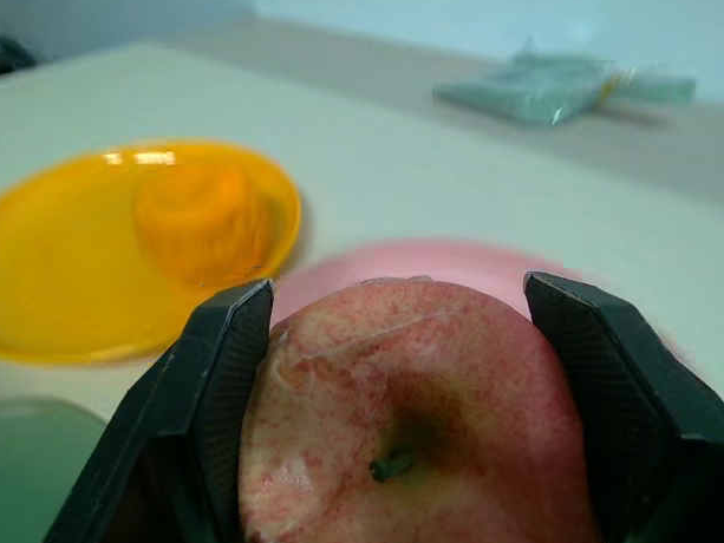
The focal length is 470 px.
Depth-wise, which is further back, the spot at x=568, y=423 or the spot at x=37, y=293? the spot at x=37, y=293
Straight-line distance, the spot at x=37, y=293 to the spot at x=135, y=233 in centimetres? Round it. 6 centimetres
What's the depth of the spot at x=532, y=260 in this frame in centimetres? Round it. 23 centimetres
camera to the spot at x=135, y=233 distance pls
I need it in centimetres. Round it. 28 centimetres
Depth reading at the spot at x=402, y=401 in centimetres? Round it. 8 centimetres
Is the spot at x=447, y=496 nearer the camera than the spot at x=148, y=210, or is it the reverse? the spot at x=447, y=496
In three-dimensional space, how far apart are the spot at x=148, y=210 and the spot at x=532, y=260 in centimetres? Round it. 19 centimetres
